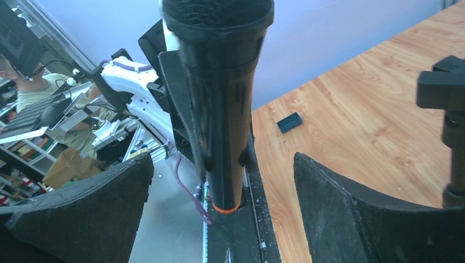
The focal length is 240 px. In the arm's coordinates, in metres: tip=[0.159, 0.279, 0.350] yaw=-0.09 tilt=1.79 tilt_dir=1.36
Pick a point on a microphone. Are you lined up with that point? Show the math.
Microphone: at (219, 109)
Spot straight below the gripper: below the picture
Error right in the picture ~ 0.016 m
Error up in the picture ~ 0.004 m
Picture right, in the arm's axes = (cos(yaw), sin(yaw)) = (cos(-0.09), sin(-0.09)) = (0.996, -0.090)
Picture up, in the arm's axes = (-sin(yaw), cos(yaw)) = (0.090, 0.996)
Move = error right * picture right + error up * picture up = 0.016 * (0.996, -0.090) + 0.004 * (0.090, 0.996) = (0.016, 0.003) m
Target = tip + move = (0.159, 0.279) + (0.016, 0.003) = (0.175, 0.282) m
Distance to move = sqrt(0.016**2 + 0.003**2) = 0.016 m
Lined up (within 0.02 m)? 0.016 < 0.02, so yes
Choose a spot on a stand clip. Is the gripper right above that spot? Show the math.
Stand clip: at (446, 93)
Spot straight below the gripper: below the picture
Error right in the picture ~ 0.152 m
Error up in the picture ~ 0.041 m
Picture right, in the arm's axes = (cos(yaw), sin(yaw)) = (cos(-0.09), sin(-0.09)) = (0.996, -0.090)
Picture up, in the arm's axes = (-sin(yaw), cos(yaw)) = (0.090, 0.996)
Move = error right * picture right + error up * picture up = 0.152 * (0.996, -0.090) + 0.041 * (0.090, 0.996) = (0.155, 0.027) m
Target = tip + move = (0.159, 0.279) + (0.155, 0.027) = (0.314, 0.306) m
Distance to move = sqrt(0.155**2 + 0.027**2) = 0.157 m
Lined up (within 0.02 m)? 0.157 >= 0.02, so no
